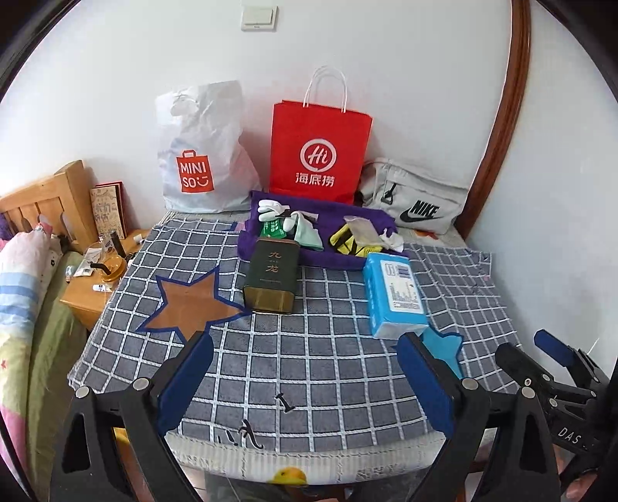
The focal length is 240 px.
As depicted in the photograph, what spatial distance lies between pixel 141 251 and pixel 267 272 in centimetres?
30.2

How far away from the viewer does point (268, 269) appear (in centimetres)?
36.9

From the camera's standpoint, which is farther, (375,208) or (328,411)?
(375,208)

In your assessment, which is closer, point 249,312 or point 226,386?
point 226,386

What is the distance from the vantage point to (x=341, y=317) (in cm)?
39.6

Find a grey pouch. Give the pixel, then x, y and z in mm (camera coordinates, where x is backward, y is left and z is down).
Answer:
(417, 201), at (-578, -306, -182)

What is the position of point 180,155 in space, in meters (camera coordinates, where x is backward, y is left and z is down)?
(-0.417, 0.267, -0.243)

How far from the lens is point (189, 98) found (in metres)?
0.326

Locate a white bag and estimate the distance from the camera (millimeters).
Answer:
(205, 155), 415 millimeters

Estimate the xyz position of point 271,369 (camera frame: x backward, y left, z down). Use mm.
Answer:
(-313, 48, 143)

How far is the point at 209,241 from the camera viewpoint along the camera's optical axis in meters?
0.483

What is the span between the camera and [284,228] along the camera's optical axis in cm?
46.5

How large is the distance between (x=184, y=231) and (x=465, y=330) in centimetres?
64.7

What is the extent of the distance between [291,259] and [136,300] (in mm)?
291

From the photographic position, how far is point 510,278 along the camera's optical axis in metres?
0.552

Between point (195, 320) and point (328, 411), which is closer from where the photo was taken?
point (328, 411)

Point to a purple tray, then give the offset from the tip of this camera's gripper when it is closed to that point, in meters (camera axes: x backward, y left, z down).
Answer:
(247, 244), offset (-0.306, 0.109, -0.080)

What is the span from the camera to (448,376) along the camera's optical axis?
71 mm

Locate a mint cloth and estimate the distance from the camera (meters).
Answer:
(309, 234), 0.492 meters

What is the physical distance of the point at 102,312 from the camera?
0.307m

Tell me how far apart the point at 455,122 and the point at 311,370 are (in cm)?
79.3

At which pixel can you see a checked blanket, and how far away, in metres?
(328, 371), 0.324 metres

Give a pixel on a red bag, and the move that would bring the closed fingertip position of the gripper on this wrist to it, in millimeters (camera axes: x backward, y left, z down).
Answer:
(319, 155), offset (-385, -33, -302)
